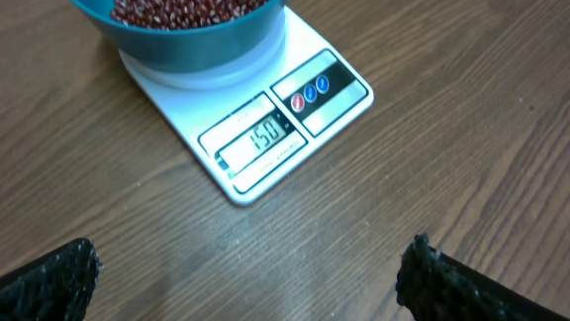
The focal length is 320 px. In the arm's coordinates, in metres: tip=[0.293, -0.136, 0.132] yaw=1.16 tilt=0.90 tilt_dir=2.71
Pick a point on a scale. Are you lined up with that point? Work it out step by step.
Scale: at (280, 98)
Where the gripper would land if lowered vertically: (247, 280)
Gap right in the picture ≈ 0.025 m
Gap up in the picture ≈ 0.134 m
Picture right, in the arm's axes = (cos(yaw), sin(yaw)) = (cos(1.16), sin(1.16)) = (0.399, 0.917)
Picture up, in the arm's axes = (-sin(yaw), cos(yaw)) = (-0.917, 0.399)
Move = gap right × picture right + gap up × picture up = 0.025 × (0.399, 0.917) + 0.134 × (-0.917, 0.399) = (-0.113, 0.076) m
Target = tip + move = (0.293, -0.136) + (-0.113, 0.076) = (0.180, -0.060) m
Distance to move = √((-0.113)² + 0.076²) = 0.136 m
Lined up (within 0.02 m)? 0.136 ≥ 0.02, so no
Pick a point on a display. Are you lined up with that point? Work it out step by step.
Display: at (267, 133)
Where the gripper would land if lowered vertically: (247, 280)
Gap right in the picture ≈ 0.014 m
Gap up in the picture ≈ 0.104 m
Picture right, in the arm's axes = (cos(yaw), sin(yaw)) = (cos(1.16), sin(1.16)) = (0.399, 0.917)
Picture up, in the arm's axes = (-sin(yaw), cos(yaw)) = (-0.917, 0.399)
Move = gap right × picture right + gap up × picture up = 0.014 × (0.399, 0.917) + 0.104 × (-0.917, 0.399) = (-0.090, 0.054) m
Target = tip + move = (0.293, -0.136) + (-0.090, 0.054) = (0.203, -0.082) m
Distance to move = √((-0.090)² + 0.054²) = 0.105 m
Lined up (within 0.02 m)? 0.105 ≥ 0.02, so no
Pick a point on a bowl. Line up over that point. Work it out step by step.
Bowl: at (186, 50)
Where the gripper would land if lowered vertically: (247, 280)
Gap right in the picture ≈ -0.039 m
Gap up in the picture ≈ 0.126 m
Picture right, in the arm's axes = (cos(yaw), sin(yaw)) = (cos(1.16), sin(1.16)) = (0.399, 0.917)
Picture up, in the arm's axes = (-sin(yaw), cos(yaw)) = (-0.917, 0.399)
Move = gap right × picture right + gap up × picture up = -0.039 × (0.399, 0.917) + 0.126 × (-0.917, 0.399) = (-0.131, 0.015) m
Target = tip + move = (0.293, -0.136) + (-0.131, 0.015) = (0.162, -0.121) m
Distance to move = √((-0.131)² + 0.015²) = 0.132 m
Lined up before moving (within 0.02 m)? 0.132 ≥ 0.02, so no
